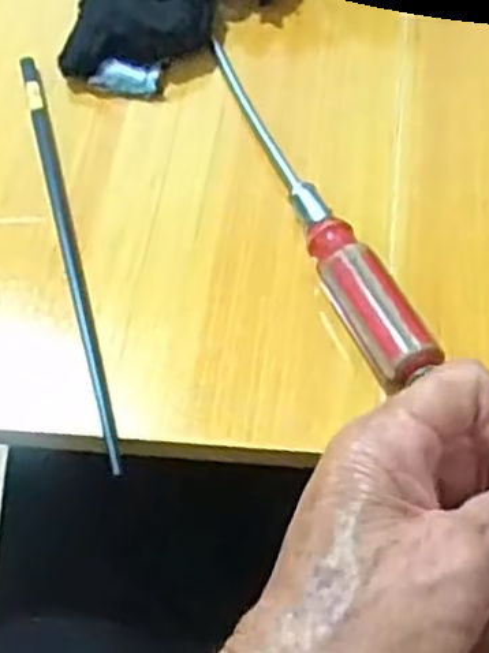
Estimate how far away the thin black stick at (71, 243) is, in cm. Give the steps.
Edges: (26, 57), (119, 476)
Physical size across the line of sight ≈ 18.9 cm
Size in pixels = √((119 - 26)² + (476 - 57)²) = 429 px
Focal length ≈ 910 px
Distance from the camera = focal length × physical size / size in pixels = 910 × 18.9 / 429 = 40.1 cm
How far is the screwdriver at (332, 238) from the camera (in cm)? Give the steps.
Edges: (211, 38), (430, 368)
Physical size across the line of sight ≈ 17.2 cm
Size in pixels = √((430 - 211)² + (368 - 38)²) = 396 px
Distance from the camera = focal length × physical size / size in pixels = 910 × 17.2 / 396 = 39.5 cm
